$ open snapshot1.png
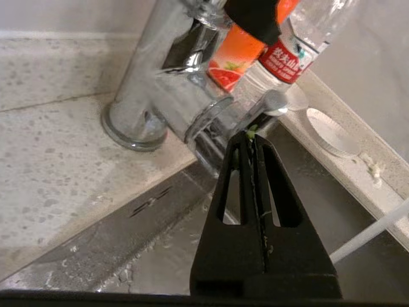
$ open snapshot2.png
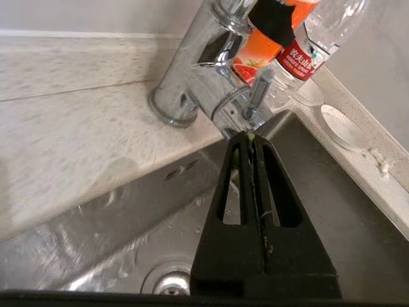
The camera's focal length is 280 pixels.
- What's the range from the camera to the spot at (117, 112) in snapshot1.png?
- ~19.5 centimeters
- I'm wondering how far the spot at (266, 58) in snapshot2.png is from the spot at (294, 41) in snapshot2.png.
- ~5.4 centimeters
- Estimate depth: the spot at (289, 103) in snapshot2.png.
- ~42.0 centimeters
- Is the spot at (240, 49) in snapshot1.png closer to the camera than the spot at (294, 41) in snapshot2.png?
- yes
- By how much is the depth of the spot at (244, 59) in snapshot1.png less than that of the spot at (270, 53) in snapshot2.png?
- 3.5 centimeters
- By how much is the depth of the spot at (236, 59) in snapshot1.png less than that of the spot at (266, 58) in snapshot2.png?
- 4.4 centimeters
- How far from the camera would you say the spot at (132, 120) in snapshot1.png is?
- ~19.4 centimeters
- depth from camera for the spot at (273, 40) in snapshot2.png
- ~24.9 centimeters
